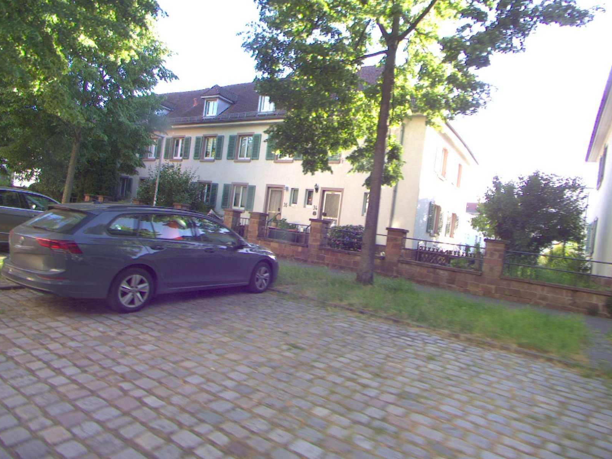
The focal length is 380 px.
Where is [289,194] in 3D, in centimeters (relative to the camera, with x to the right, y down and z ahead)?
(-80, -172, 1946)

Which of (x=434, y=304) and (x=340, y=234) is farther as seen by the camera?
(x=340, y=234)

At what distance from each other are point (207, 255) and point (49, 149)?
1662cm

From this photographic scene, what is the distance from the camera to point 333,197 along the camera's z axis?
18076mm

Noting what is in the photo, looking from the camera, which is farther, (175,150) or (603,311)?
(175,150)

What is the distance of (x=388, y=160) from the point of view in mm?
9966

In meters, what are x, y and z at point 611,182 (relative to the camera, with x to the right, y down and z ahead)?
(9.91, -1.47, 11.73)

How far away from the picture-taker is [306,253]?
13.8m

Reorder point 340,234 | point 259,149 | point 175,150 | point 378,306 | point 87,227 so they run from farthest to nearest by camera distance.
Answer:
point 175,150 → point 259,149 → point 340,234 → point 378,306 → point 87,227

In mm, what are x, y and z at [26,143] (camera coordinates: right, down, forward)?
(-11887, -3532, 16930)

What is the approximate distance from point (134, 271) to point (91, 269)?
53cm

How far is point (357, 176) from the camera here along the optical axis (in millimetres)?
17192

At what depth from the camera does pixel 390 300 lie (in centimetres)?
758

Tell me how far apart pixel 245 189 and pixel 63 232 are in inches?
668

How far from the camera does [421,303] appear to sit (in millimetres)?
7204

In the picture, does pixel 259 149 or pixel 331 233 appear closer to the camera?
pixel 331 233

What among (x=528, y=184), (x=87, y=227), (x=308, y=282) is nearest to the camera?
(x=87, y=227)

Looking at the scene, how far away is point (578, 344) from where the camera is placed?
5.38m

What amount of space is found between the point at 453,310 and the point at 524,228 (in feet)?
26.0

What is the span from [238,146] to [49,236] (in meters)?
17.7

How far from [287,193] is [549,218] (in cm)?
1171

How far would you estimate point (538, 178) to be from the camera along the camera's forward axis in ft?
39.5

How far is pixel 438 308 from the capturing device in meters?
6.77
